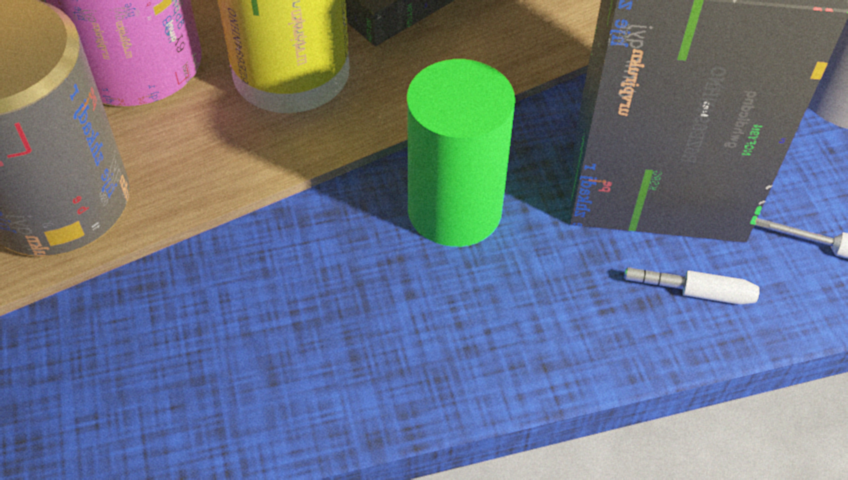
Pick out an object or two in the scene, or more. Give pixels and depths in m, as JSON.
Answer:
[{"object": "plug", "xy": [700, 285], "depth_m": 0.509}]

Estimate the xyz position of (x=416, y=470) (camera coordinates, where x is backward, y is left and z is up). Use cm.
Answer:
(-48.3, 0.3, -10.7)

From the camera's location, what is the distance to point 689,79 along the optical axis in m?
0.450

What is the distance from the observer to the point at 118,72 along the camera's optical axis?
55.3cm

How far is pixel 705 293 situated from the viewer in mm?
510

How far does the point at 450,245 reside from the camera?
53.4 centimetres

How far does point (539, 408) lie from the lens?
18.96 inches

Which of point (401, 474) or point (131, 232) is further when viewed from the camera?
point (131, 232)

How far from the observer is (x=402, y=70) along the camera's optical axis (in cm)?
59.9

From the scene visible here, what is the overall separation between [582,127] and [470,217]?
75 mm

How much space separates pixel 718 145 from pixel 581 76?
0.143 meters

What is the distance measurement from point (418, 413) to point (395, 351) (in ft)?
0.113

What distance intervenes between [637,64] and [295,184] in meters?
0.195

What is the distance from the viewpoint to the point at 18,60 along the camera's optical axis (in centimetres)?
44.7

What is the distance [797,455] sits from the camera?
1150 mm

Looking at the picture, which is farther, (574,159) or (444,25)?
(444,25)

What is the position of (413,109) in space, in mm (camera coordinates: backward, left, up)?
(-476, 5, 60)

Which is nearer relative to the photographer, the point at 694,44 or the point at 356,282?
the point at 694,44
